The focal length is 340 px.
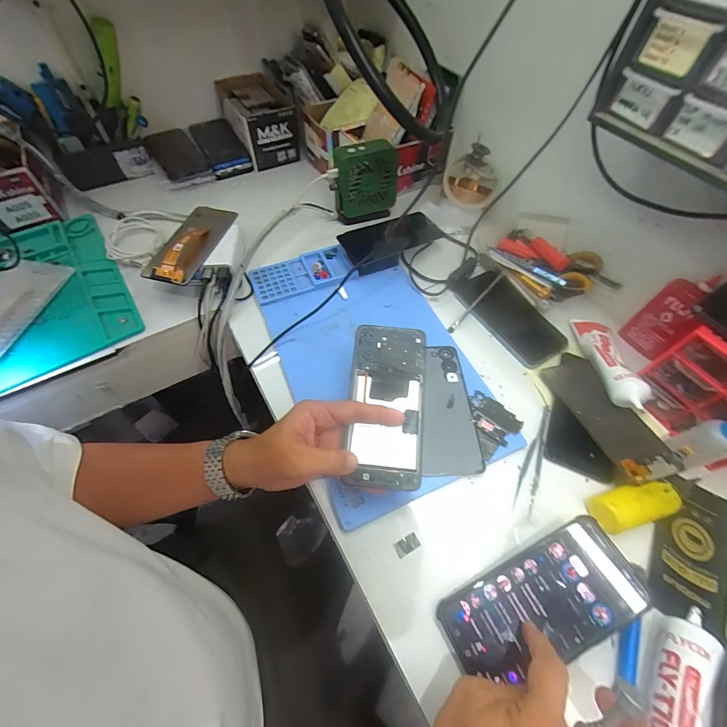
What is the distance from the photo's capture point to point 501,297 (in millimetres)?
503

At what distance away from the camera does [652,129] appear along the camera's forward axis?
291 millimetres

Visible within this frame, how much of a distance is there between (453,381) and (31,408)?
532mm

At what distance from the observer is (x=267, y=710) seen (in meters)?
0.380

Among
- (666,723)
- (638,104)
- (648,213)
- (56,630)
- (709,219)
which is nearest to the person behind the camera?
(56,630)

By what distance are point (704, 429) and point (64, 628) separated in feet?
1.769

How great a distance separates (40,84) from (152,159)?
178 millimetres

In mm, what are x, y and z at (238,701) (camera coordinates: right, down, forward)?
(-112, 303, 306)

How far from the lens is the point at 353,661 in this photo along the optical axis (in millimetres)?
849

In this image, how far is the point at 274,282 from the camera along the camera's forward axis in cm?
48.3

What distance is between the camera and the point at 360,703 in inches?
31.14

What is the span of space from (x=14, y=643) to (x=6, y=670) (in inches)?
0.45

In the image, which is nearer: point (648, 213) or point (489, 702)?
point (489, 702)

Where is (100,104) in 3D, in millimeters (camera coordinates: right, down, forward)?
(-456, -449, 592)

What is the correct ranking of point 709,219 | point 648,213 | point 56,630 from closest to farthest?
point 56,630, point 709,219, point 648,213

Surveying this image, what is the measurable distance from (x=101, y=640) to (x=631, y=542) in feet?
1.449

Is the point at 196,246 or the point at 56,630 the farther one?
the point at 196,246

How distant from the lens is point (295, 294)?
479 mm

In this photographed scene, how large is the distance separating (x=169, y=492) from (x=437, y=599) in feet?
0.921

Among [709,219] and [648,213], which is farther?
[648,213]

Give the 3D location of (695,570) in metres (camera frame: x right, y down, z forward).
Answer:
(0.317, 0.198, 0.327)

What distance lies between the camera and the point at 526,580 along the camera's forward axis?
297mm

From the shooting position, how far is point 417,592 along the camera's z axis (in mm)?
309
